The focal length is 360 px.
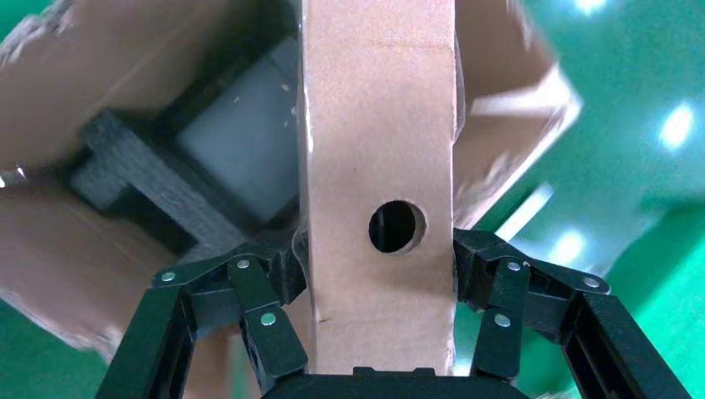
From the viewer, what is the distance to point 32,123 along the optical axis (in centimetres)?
30.7

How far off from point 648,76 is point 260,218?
2.102 feet

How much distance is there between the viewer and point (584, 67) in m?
0.548

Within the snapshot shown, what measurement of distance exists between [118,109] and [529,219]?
590 mm

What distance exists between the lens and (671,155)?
0.609m

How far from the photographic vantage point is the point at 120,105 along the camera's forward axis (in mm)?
377

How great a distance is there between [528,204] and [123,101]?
57.4 centimetres

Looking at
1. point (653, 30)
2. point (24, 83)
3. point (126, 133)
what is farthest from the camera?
point (653, 30)

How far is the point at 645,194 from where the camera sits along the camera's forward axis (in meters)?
0.619

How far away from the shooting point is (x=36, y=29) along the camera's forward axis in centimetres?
24.7

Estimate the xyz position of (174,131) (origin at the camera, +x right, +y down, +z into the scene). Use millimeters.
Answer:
(-230, -91, 460)

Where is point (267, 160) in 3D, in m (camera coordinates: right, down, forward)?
(-0.118, -0.058, 0.488)

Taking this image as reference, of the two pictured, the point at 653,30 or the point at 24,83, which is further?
the point at 653,30

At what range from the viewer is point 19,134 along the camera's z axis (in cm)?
30.7

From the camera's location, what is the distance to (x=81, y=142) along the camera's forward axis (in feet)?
1.203

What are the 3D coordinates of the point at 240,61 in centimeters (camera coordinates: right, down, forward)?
(-14.5, -18.0, 45.9)

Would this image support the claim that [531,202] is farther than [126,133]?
Yes

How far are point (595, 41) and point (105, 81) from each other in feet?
2.118

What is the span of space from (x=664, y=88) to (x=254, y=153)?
65.2cm

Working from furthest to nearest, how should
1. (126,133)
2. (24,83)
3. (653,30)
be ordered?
(653,30)
(126,133)
(24,83)

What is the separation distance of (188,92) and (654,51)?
2.277ft

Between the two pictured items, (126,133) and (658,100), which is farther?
(658,100)

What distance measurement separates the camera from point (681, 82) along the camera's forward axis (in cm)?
58.2
